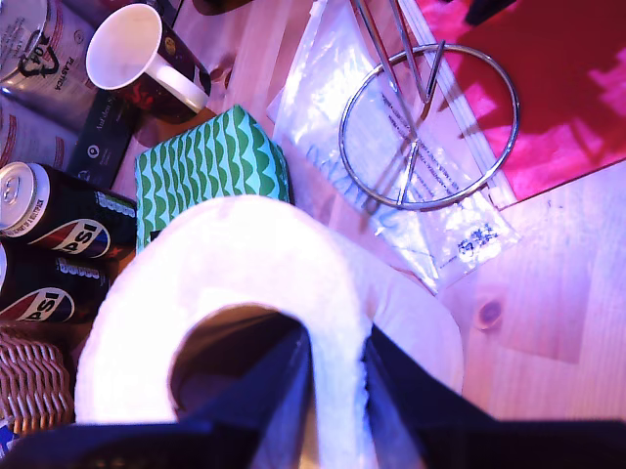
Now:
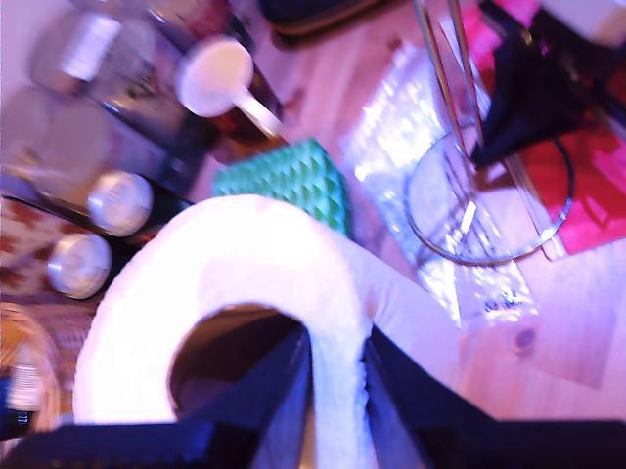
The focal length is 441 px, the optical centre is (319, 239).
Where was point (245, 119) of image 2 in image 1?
[164, 92]
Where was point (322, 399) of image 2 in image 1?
moved
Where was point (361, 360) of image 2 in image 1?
moved
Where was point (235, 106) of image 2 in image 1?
[149, 78]
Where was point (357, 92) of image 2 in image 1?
[290, 53]
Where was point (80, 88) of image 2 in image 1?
out of view
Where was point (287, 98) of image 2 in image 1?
[213, 66]
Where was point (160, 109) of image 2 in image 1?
[64, 88]
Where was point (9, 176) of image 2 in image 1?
out of view
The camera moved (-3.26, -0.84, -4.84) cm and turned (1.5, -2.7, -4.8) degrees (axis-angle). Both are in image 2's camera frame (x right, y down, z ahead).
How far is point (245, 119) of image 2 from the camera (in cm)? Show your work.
Same point in image 1: (164, 92)
Lens distortion: small
Without the rotation = (164, 92) rotated by (-1.5, 2.7, 4.8) degrees = (200, 95)
Shift in x = 200 - 245 = -45 px
Pixels from centre = 200 - 319 = -119 px
Depth = (focal length * move right - pixels from centre * move ahead) / shift = (441 * (-3.26) - (-119) * (-4.84)) / (-45) = (-1437.66 - 575.96) / (-45) = -2013.62 / (-45) = 44.7 cm
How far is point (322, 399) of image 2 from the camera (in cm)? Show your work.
Same point in image 1: it moved, so can't triangulate
Depth by eye ≈ 11.7 cm
